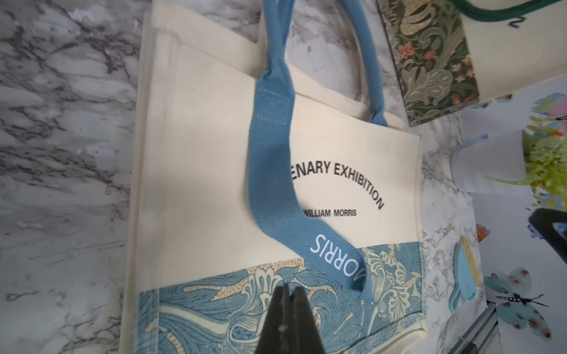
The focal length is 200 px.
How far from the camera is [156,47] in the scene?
5.38 inches

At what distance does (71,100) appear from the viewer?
0.128 metres

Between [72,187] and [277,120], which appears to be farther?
[277,120]

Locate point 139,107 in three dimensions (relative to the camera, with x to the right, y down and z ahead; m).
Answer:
(-0.099, -0.044, 0.139)

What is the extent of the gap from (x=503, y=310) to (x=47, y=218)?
886mm

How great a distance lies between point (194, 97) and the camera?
0.474 feet

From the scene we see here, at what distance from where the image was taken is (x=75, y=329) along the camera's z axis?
11.6 centimetres

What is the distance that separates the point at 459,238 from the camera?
18.22 inches

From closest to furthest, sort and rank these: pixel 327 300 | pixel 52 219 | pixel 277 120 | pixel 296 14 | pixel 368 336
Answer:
pixel 52 219 → pixel 277 120 → pixel 327 300 → pixel 368 336 → pixel 296 14

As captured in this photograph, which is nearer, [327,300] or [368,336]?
[327,300]

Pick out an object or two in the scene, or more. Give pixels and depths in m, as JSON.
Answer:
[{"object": "long blue strap", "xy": [268, 197], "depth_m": 0.157}]

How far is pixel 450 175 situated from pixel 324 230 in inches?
17.75

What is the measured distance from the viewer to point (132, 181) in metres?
0.137

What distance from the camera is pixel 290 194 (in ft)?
0.522

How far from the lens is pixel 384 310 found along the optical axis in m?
0.241

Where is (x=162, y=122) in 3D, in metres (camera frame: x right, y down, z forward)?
(-0.081, -0.034, 0.136)

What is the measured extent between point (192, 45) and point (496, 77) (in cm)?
37.6

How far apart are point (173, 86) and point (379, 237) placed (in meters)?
0.265
